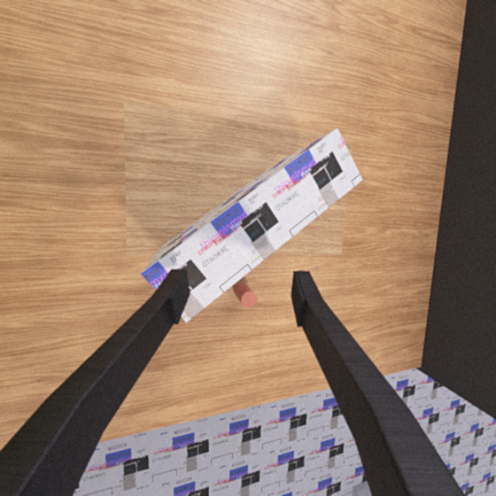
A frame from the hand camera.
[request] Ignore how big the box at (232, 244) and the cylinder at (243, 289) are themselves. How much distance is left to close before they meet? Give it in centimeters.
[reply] Approx. 7.2 centimeters
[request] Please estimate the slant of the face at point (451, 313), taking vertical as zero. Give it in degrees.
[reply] Approx. 0°
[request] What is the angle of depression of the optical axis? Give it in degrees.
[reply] Approx. 72°
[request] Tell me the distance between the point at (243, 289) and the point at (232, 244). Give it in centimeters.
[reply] Approx. 17.8 centimeters
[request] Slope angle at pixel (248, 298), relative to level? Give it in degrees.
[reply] Approx. 1°
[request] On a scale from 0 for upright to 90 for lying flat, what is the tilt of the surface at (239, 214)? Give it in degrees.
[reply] Approx. 90°
